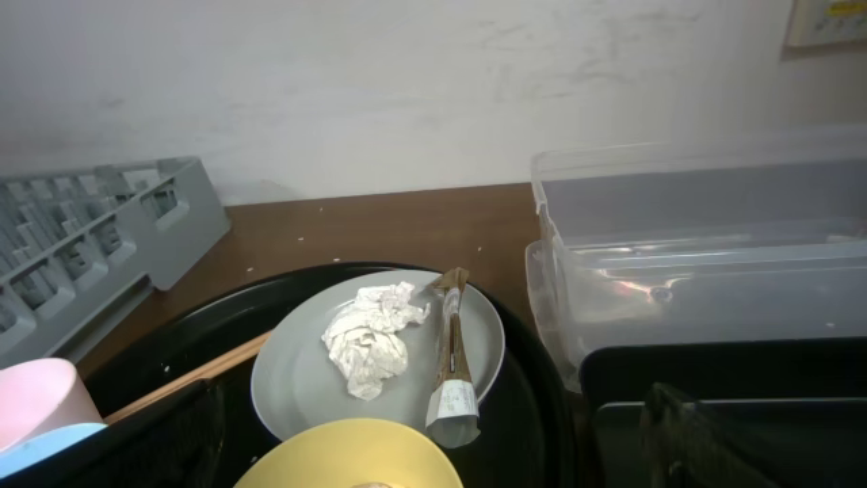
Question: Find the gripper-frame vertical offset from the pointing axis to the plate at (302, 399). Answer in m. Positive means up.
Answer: -0.163

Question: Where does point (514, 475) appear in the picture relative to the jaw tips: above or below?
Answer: below

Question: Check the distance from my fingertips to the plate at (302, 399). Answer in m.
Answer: 0.252

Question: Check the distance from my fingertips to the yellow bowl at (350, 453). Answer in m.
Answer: 0.163

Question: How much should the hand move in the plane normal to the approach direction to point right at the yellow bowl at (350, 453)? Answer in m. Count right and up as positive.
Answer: -0.043, -0.127

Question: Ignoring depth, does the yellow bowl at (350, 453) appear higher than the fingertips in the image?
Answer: no

